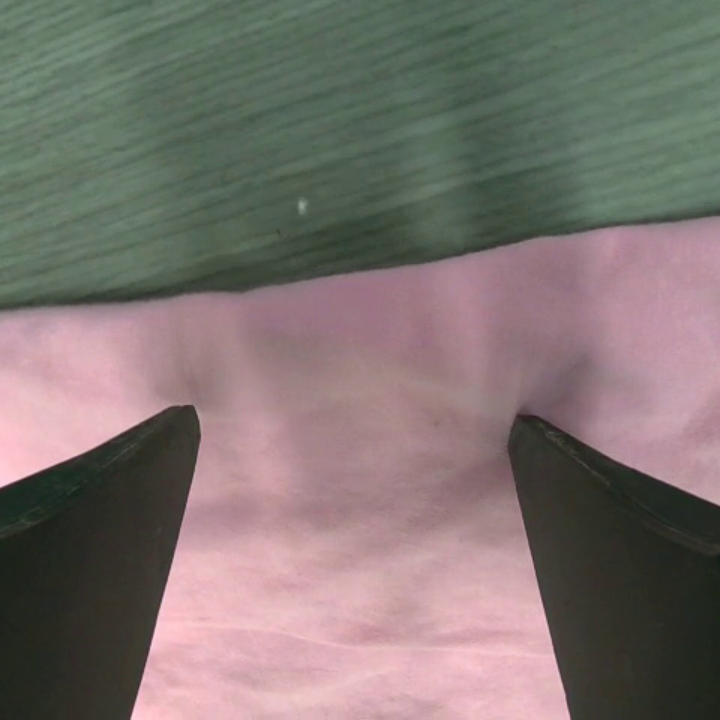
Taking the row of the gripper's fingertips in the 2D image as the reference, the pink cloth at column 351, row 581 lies below it.
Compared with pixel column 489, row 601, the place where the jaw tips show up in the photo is higher.
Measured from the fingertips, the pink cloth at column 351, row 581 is 57 mm away.
